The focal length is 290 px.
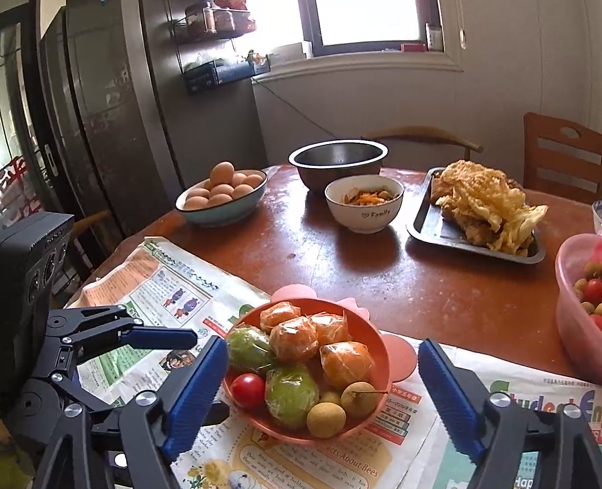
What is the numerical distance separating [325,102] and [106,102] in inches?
35.24

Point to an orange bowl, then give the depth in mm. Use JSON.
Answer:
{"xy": [363, 328], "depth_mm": 242}

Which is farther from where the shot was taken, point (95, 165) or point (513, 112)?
point (95, 165)

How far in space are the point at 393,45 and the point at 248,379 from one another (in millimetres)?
1272

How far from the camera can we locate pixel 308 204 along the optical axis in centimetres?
51.7

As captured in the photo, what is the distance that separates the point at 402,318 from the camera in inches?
10.60

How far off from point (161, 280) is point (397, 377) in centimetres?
35.7

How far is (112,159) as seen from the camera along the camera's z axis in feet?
2.94

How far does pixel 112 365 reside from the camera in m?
0.27

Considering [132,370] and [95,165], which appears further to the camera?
[95,165]

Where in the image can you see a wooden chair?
(566, 162)

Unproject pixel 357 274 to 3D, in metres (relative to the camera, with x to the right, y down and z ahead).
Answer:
(0.069, 0.037, 0.338)

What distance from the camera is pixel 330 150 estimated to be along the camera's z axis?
1.955ft

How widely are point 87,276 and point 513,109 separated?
2.44 m

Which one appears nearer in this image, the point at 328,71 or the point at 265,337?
the point at 265,337

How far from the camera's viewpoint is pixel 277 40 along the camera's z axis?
1.10m

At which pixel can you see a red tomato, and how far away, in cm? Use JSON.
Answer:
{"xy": [248, 390], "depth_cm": 19.0}

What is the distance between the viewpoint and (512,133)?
85.7 centimetres

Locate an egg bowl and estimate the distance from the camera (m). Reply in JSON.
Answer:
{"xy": [222, 190], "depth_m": 0.514}

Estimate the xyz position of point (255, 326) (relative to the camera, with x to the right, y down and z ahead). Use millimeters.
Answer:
(-42, 73, 246)

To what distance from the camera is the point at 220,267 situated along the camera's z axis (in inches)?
15.65
